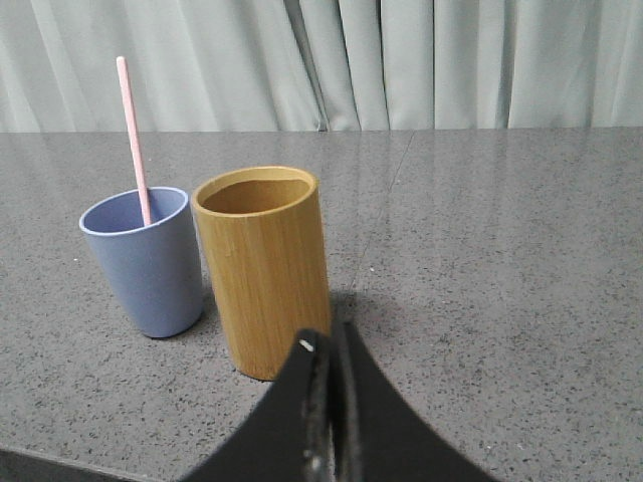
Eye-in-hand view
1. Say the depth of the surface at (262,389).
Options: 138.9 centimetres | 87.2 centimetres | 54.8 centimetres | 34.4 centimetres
34.4 centimetres
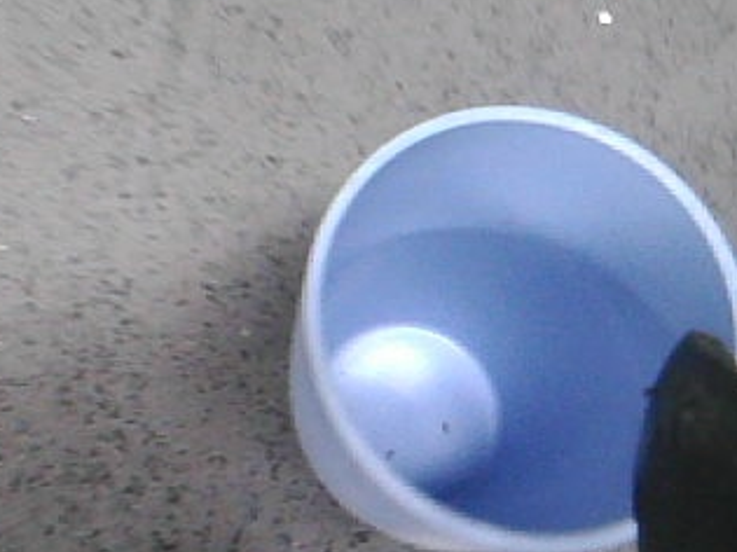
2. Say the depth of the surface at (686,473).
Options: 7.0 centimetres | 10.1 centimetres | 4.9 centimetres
10.1 centimetres
